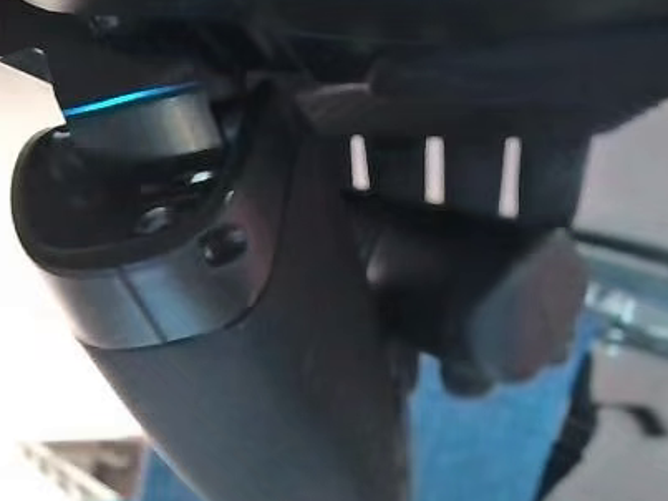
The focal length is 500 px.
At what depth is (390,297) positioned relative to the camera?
0.087 meters

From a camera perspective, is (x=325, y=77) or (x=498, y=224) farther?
(x=498, y=224)

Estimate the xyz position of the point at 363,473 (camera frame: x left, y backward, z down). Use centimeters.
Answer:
(-0.5, -7.7, 3.6)

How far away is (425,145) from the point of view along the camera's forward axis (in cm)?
11.3

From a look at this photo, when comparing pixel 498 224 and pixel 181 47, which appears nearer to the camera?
pixel 181 47

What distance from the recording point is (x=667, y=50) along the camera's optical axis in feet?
0.170

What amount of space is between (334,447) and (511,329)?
0.035 meters

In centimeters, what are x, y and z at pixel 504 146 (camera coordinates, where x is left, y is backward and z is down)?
(-3.6, -10.3, -2.2)

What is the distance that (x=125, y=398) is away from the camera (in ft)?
0.218

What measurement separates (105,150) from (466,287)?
53 millimetres

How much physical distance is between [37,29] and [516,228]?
7.0cm

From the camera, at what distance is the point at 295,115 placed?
6.3 cm

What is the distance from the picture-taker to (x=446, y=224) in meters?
0.091

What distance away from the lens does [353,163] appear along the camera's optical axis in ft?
0.384

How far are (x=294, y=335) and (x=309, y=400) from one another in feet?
0.035

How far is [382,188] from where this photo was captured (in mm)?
113

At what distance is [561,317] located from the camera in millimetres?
87

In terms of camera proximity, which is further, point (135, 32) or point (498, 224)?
point (498, 224)

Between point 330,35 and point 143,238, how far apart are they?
0.028 meters

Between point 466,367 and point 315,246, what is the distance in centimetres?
3.6

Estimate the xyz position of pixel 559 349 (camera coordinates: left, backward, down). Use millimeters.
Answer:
(-43, -89, 19)
